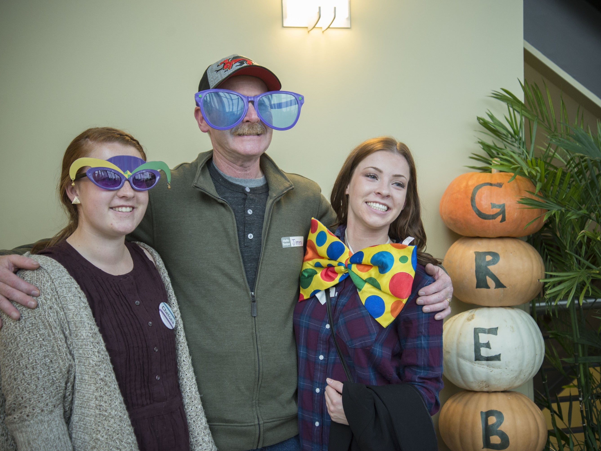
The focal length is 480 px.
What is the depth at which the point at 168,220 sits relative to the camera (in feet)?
5.66

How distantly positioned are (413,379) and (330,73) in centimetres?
191

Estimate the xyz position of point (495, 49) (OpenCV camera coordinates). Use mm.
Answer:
(1249, -1124, 3051)

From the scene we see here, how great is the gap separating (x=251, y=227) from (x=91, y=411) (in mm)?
785

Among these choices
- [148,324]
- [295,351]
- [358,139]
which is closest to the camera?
[148,324]

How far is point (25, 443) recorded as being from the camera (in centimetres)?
117

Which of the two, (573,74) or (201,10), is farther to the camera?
(573,74)

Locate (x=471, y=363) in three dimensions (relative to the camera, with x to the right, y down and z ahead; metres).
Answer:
(0.89, 0.72, 2.48)

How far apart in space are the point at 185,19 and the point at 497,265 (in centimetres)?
216

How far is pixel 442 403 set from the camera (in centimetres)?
296

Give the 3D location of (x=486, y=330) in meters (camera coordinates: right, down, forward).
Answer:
(0.98, 0.55, 2.50)

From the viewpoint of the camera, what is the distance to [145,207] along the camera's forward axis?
1503mm

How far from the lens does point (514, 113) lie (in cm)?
286

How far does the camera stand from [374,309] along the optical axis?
161 centimetres

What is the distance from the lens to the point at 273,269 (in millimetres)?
1737

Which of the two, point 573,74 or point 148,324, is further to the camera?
point 573,74

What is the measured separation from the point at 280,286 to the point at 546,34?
9.18 feet

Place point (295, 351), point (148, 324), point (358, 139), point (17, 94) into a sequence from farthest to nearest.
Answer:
1. point (358, 139)
2. point (17, 94)
3. point (295, 351)
4. point (148, 324)

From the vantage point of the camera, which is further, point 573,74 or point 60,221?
point 573,74

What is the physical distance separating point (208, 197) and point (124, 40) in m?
1.35

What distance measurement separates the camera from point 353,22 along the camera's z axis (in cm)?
287

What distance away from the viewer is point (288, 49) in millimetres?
2768

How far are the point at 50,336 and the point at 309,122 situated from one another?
196 cm
